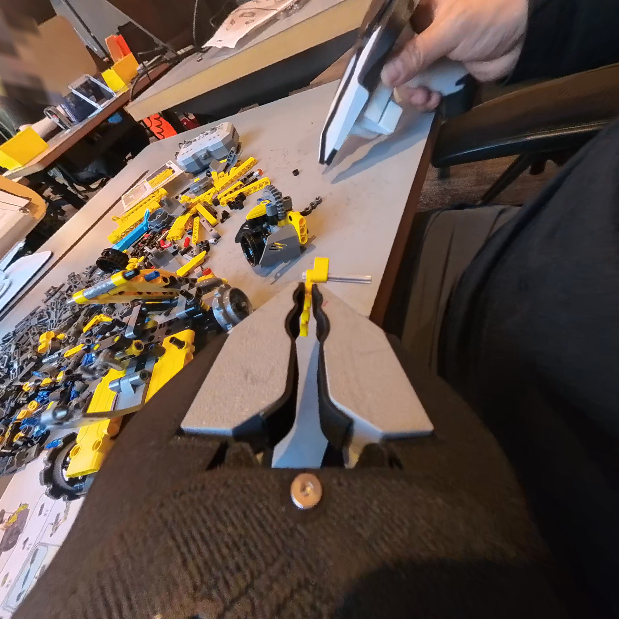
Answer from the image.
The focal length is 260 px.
less depth (pixel (471,0) vs pixel (552,457)):
pixel (552,457)
less depth (pixel (416,82) vs pixel (73,421)):
pixel (73,421)
less depth (pixel (115,292) vs pixel (68,42)):
pixel (115,292)
depth to pixel (509,257):
14.5 centimetres
